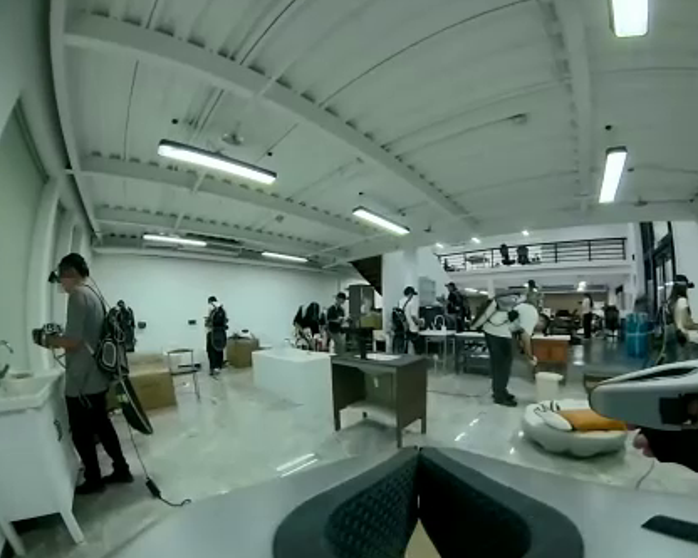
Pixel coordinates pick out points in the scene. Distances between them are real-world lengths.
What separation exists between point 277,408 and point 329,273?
4.124 meters

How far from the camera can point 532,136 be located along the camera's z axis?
6.747 ft

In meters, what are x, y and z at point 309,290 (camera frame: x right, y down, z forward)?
(-1.005, 0.286, 6.610)

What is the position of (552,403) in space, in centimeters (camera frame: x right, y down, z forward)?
(179.0, 107.1, 159.8)

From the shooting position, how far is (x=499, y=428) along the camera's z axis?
6.277 feet

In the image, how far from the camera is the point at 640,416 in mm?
85

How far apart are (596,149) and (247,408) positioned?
520.7cm

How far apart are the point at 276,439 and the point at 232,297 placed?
178.45 inches

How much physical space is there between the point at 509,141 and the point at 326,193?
2580 mm

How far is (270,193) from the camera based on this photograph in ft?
12.989

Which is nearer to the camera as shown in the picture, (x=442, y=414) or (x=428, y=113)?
(x=428, y=113)

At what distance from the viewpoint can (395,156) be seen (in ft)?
9.413

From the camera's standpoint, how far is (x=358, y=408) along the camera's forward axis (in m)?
2.384

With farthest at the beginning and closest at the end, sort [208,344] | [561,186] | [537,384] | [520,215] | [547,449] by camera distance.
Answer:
[208,344]
[520,215]
[561,186]
[537,384]
[547,449]

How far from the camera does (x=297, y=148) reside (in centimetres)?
283.5

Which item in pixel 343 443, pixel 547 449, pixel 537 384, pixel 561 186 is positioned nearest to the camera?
pixel 547 449

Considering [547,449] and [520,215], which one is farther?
[520,215]

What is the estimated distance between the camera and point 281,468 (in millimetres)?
1659

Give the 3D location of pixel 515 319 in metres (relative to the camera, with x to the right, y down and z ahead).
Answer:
(1.896, 0.411, 2.466)

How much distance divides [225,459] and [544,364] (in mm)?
4531

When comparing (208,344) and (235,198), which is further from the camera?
(208,344)

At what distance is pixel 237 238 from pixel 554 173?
5.606 meters

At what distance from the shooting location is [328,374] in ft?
11.225
